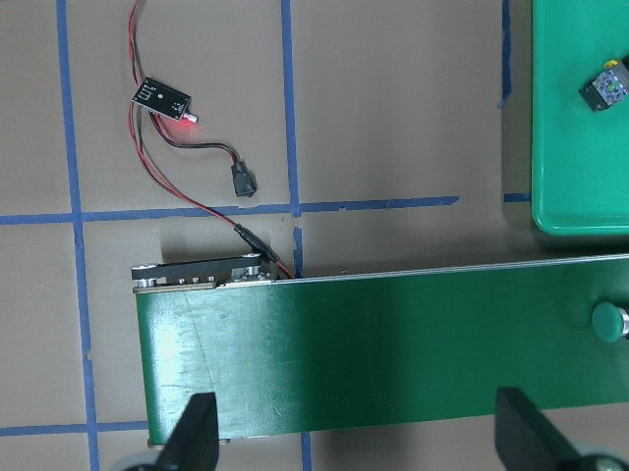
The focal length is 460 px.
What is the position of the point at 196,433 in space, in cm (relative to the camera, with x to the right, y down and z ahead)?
(-3.2, 5.3, 12.2)

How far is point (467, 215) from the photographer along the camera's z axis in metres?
0.519

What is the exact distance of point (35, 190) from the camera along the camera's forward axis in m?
0.496

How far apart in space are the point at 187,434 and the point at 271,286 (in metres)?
0.319

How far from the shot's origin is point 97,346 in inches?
20.06

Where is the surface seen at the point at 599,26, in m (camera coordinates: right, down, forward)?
(0.317, -0.238, 0.510)

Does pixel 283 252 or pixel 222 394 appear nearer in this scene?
pixel 222 394

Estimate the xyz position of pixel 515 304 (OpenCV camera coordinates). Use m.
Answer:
(0.196, 0.067, 0.451)

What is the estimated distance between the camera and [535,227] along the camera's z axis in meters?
0.524

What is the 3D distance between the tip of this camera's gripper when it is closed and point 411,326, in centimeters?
29.8

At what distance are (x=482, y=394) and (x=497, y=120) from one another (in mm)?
299

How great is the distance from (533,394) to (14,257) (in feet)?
1.862

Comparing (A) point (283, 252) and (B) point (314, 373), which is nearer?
(B) point (314, 373)

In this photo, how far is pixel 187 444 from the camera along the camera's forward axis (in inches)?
4.54

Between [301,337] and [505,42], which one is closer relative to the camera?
[301,337]

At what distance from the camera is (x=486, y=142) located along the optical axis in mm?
515

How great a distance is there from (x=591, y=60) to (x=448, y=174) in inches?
8.08

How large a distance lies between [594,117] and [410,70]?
0.710ft

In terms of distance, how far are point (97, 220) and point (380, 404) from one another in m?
0.359

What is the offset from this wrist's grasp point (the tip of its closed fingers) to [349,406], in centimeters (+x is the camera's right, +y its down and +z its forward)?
(1.9, 10.9, 28.7)

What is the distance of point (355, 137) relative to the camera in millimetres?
508

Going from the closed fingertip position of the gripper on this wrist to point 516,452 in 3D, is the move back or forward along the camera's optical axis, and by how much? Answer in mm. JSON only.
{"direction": "back", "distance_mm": 31}

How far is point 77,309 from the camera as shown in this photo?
50.6 cm

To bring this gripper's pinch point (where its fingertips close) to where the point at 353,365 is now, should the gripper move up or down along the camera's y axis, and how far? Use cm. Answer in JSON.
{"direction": "down", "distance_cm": 6.8}

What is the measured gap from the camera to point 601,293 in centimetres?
45.6
